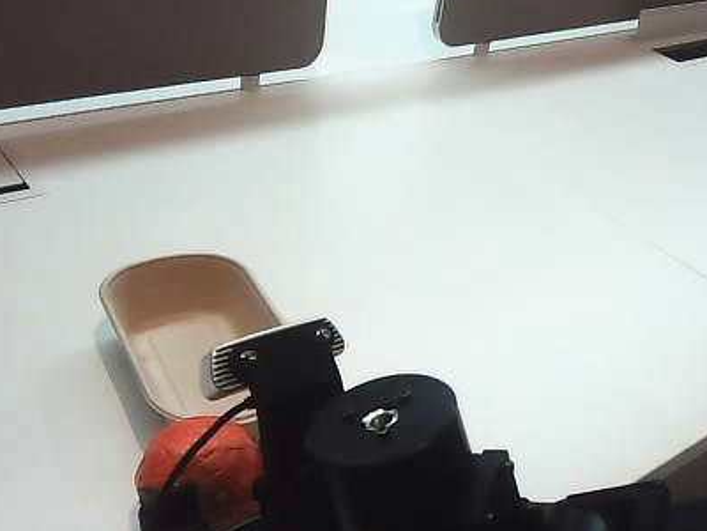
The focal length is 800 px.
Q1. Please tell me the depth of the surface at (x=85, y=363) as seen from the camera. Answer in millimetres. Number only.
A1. 602

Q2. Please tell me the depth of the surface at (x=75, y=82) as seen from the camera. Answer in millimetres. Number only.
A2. 896

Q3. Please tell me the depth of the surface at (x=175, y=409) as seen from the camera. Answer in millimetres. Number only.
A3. 566

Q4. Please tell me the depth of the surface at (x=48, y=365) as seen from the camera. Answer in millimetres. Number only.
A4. 597

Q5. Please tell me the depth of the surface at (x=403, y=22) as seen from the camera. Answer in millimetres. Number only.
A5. 1333

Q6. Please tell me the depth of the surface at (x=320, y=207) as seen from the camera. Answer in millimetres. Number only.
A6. 826

